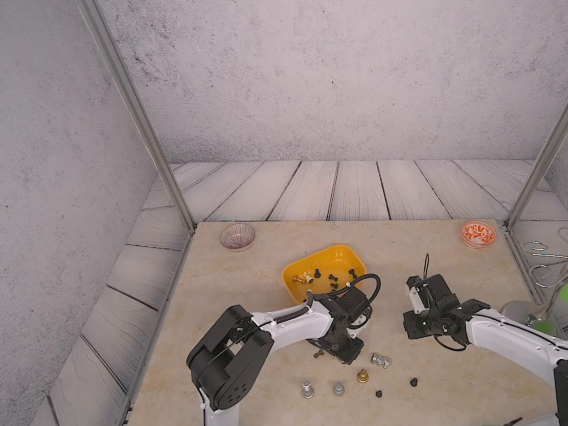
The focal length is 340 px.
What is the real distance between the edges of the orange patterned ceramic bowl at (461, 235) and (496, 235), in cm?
11.3
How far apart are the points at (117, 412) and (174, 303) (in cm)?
31.0
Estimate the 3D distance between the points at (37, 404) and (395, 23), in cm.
108.5
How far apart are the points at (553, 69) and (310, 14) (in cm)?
63.1
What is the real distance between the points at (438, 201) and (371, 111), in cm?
42.8
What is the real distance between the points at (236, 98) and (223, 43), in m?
0.137
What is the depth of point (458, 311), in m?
0.649
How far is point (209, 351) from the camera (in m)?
0.507
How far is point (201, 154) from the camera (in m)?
1.059
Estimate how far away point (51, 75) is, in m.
0.660
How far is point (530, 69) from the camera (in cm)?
87.3
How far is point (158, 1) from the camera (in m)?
0.758
